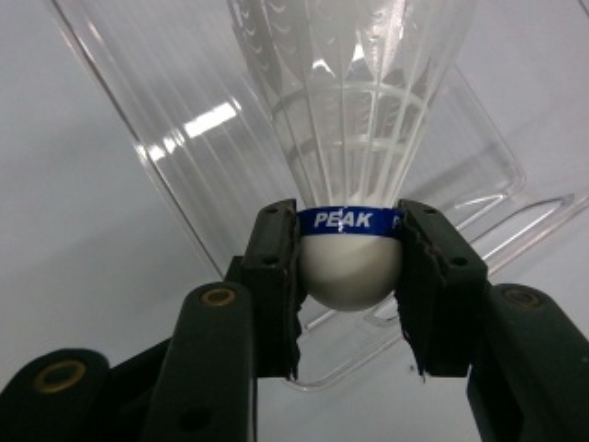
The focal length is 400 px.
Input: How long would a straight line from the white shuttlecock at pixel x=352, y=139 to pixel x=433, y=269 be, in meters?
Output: 0.034 meters.
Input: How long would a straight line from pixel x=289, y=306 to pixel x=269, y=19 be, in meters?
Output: 0.061 meters.
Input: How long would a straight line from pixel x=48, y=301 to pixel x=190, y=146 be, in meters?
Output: 0.095 meters.
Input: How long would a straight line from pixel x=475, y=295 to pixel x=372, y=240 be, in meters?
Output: 0.026 meters.
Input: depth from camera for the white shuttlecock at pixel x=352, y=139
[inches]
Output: 3.5 inches.
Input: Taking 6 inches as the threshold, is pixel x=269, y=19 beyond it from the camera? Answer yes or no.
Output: No.
